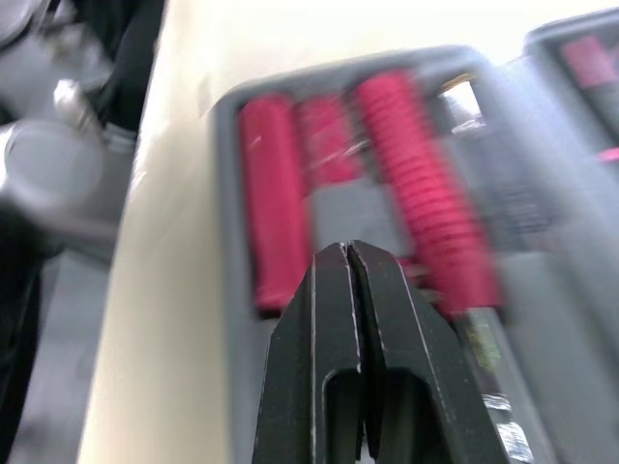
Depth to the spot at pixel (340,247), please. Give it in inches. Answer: 3.7 in.
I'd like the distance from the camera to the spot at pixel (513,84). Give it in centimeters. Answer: 14.4 cm.
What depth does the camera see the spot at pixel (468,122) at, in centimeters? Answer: 14.2 cm.
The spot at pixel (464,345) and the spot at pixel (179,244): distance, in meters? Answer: 0.105 m.
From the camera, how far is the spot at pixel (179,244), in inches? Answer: 5.7 in.
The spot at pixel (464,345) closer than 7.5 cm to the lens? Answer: No.
